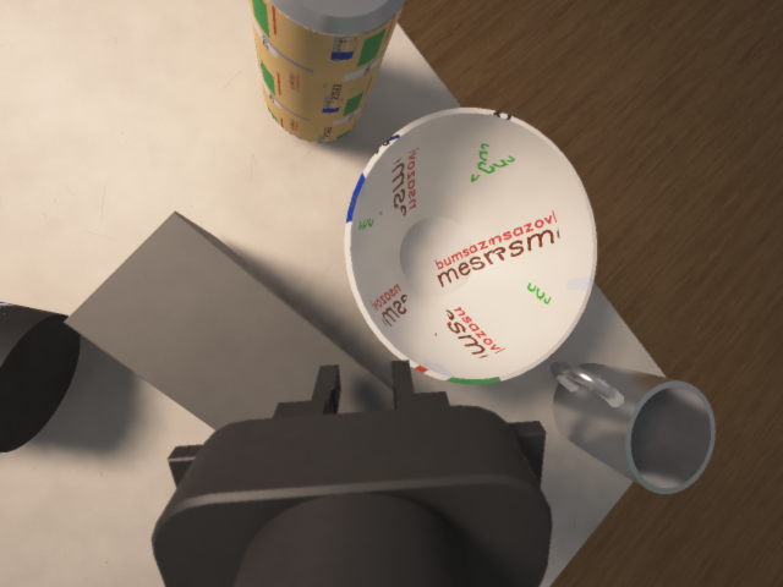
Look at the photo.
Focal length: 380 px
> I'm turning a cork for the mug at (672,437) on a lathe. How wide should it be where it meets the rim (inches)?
2.6
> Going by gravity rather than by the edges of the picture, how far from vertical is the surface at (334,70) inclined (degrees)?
0
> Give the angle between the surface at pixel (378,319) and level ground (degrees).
67
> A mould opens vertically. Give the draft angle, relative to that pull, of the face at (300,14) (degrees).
45
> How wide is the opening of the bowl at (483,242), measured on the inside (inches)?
5.9
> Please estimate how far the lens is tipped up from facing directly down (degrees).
14
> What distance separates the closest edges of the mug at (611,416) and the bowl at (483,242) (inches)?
1.4
